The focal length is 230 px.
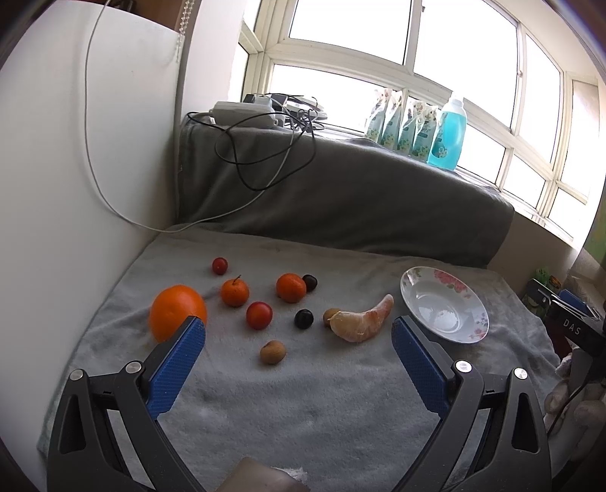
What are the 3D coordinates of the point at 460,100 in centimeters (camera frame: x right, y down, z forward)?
(58.2, -53.8, 58.6)

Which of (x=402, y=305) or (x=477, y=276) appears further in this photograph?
(x=477, y=276)

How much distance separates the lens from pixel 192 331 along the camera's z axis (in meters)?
0.093

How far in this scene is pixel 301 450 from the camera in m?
0.147

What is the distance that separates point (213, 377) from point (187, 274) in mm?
171

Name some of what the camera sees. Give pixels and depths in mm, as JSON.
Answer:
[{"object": "grey towel", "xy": [303, 409], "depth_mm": 185}, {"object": "folded grey blanket", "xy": [341, 197], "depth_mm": 437}, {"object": "blue bottle", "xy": [447, 132], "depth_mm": 653}]

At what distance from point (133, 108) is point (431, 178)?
54.4cm

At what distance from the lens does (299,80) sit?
95.9cm

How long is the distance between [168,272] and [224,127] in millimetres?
275

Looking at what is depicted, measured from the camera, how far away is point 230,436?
14.6 cm

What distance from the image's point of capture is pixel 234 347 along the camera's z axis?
0.775ft

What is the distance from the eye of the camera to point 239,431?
0.153m

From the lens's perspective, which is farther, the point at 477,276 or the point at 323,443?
the point at 477,276

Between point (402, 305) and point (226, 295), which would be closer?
point (226, 295)

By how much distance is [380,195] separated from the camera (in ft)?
1.430

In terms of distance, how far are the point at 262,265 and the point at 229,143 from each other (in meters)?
0.227

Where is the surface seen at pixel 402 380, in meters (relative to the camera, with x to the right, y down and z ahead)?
(0.118, 0.156, 0.222)

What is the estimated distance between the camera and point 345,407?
191 millimetres
